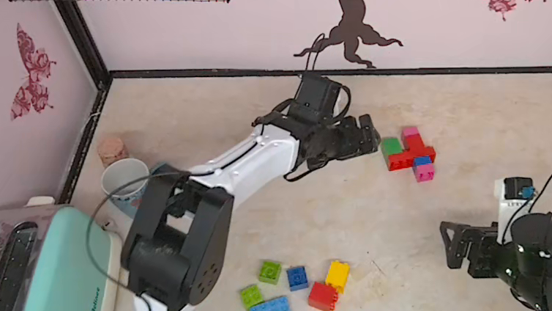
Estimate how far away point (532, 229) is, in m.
0.63
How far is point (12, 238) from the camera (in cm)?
76.9
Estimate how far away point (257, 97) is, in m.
1.19
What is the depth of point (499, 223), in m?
0.83
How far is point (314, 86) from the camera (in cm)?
79.3
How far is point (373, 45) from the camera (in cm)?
122.3
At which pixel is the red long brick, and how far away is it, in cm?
(397, 161), 105.6 cm
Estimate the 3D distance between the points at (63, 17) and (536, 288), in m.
1.01
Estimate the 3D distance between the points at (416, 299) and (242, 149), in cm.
45.0
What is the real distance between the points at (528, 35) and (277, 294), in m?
0.80
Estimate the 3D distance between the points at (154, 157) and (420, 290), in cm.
59.0
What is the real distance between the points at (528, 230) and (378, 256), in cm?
37.0
